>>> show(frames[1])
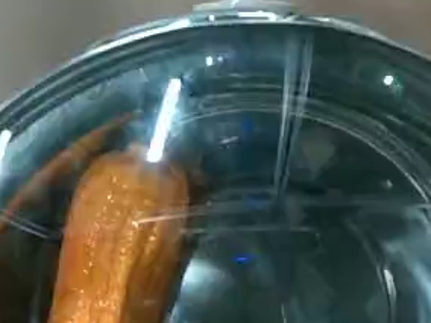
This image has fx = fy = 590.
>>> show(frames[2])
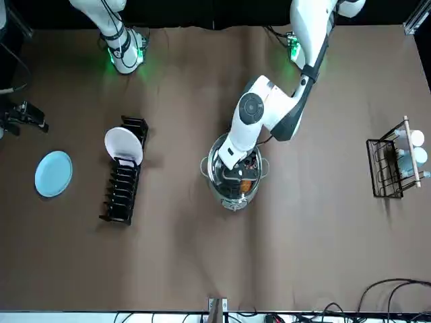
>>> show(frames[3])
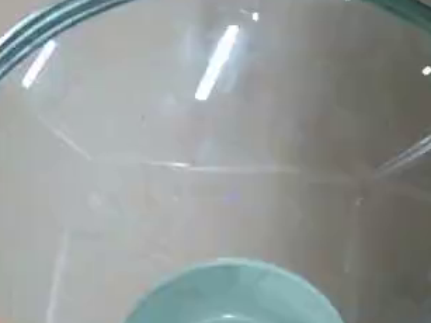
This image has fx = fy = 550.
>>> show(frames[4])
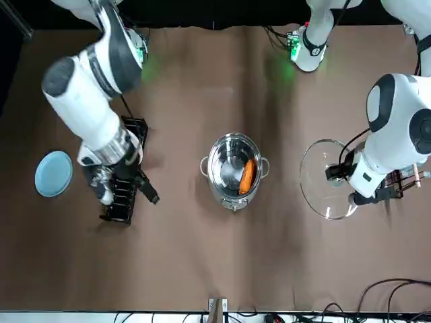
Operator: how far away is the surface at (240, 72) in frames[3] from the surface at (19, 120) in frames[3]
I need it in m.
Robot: 0.085 m
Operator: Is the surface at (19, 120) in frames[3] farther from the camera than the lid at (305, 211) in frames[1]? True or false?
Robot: false
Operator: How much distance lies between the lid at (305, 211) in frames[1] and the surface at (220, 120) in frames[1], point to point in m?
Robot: 0.063 m
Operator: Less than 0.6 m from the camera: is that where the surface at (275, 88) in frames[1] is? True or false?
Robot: true
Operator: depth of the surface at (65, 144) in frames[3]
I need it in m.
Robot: 0.216 m
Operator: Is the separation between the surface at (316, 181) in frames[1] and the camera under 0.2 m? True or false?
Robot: false
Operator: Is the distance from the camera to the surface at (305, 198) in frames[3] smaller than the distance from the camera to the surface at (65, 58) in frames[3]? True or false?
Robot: false
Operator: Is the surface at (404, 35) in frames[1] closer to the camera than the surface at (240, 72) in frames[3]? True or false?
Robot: false
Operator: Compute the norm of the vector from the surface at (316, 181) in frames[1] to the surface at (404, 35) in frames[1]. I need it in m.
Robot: 0.100 m
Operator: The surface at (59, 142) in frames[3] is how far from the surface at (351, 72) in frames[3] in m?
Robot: 0.116 m
